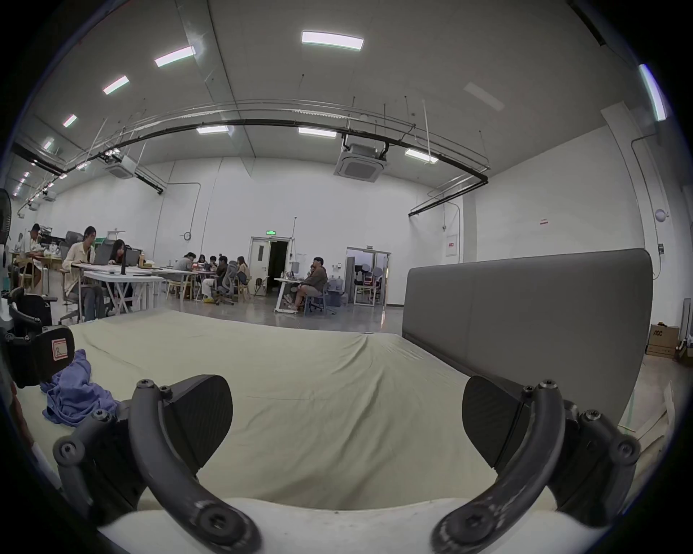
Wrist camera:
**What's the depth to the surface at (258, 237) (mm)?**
around 6780 millimeters

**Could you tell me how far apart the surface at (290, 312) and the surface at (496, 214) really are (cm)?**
around 758.7 centimeters

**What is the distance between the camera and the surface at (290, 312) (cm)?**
around 449.4 centimeters

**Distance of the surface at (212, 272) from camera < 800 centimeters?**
yes

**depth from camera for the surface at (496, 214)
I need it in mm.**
around 6006 millimeters

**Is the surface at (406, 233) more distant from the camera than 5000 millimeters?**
yes

